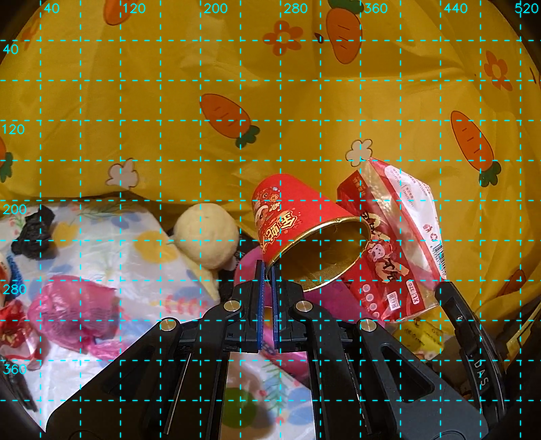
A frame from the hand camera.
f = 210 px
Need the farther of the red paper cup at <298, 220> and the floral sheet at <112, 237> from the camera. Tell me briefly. The more distant is the floral sheet.
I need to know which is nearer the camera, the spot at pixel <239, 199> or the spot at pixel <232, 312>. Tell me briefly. Closer: the spot at pixel <232, 312>
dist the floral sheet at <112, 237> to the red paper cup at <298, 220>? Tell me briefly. 319mm or so.
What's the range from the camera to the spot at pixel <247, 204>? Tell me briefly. I'd estimate 600mm.
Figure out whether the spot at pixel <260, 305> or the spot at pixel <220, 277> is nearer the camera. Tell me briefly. The spot at pixel <260, 305> is in front.
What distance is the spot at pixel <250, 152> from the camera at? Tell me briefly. I'd say 506mm.
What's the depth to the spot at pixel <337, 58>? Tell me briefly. The depth is 346mm.
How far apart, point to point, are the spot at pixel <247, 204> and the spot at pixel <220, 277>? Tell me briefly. My estimate is 221mm.
